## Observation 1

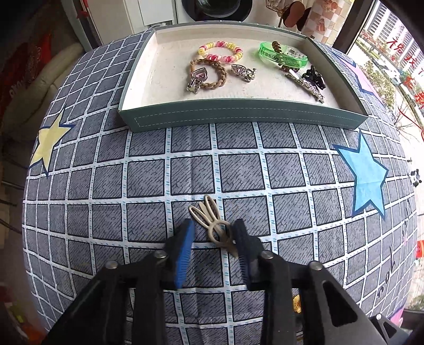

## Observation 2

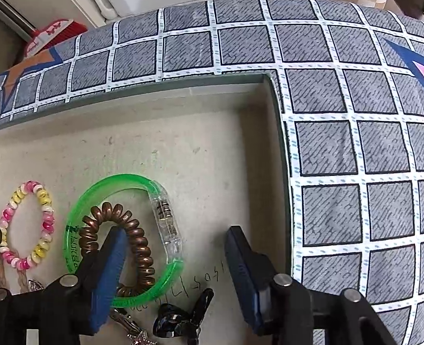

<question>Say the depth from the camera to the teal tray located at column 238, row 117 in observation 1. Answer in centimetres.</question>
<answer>Estimated at 14.5 cm.</answer>
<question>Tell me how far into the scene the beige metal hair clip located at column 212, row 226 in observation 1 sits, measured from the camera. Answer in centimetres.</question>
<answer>I'd estimate 12.8 cm.</answer>
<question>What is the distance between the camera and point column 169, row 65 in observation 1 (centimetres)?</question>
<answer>17.9 cm.</answer>
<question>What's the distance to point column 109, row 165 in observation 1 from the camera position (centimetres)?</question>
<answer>Roughly 14.2 cm.</answer>
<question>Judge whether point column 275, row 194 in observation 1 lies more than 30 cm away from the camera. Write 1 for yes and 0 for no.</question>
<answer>0</answer>
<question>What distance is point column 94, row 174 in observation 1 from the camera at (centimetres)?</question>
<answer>Approximately 13.9 cm.</answer>
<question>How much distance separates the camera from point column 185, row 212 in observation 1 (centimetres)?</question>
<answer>The depth is 13.1 cm.</answer>
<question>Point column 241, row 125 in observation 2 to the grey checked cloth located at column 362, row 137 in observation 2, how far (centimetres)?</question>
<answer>It comes to 8.0 cm.</answer>
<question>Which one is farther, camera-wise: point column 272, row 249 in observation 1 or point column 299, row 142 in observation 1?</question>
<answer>My answer is point column 299, row 142 in observation 1.</answer>
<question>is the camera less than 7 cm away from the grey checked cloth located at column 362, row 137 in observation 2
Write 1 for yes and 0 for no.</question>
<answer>0</answer>
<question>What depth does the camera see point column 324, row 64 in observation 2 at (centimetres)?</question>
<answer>14.9 cm or so.</answer>
